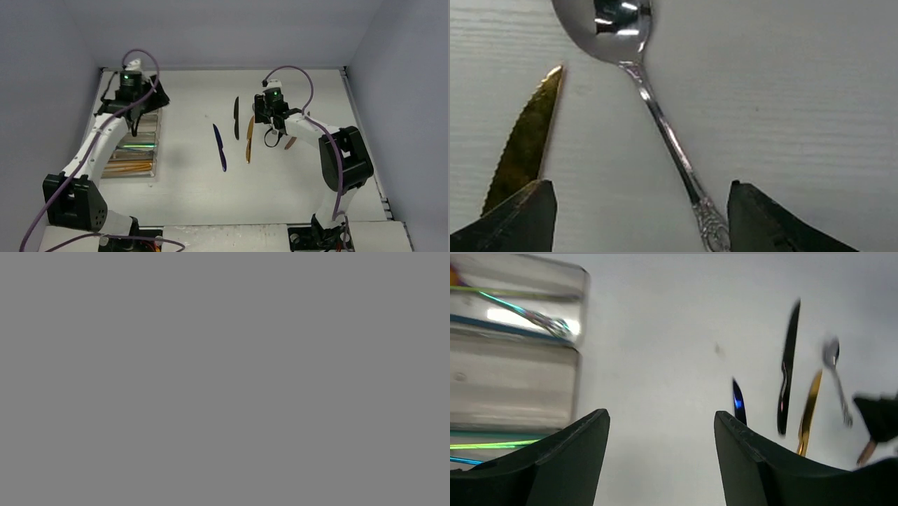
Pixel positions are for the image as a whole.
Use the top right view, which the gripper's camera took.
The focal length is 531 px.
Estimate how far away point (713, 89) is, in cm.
20.1
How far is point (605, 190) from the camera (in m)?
0.202
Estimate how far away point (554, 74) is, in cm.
20.1
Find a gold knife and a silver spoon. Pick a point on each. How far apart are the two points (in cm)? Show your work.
Gold knife: at (525, 136), depth ≈ 20.1 cm
Silver spoon: at (630, 55), depth ≈ 19.9 cm
Difference in the image plane ≈ 5.0 cm
Depth difference = 20.1 − 19.9 = 0.2 cm
Total distance = √(difference in the image plane² + depth difference²) = √(5.0² + 0.2²) = 5.0 cm
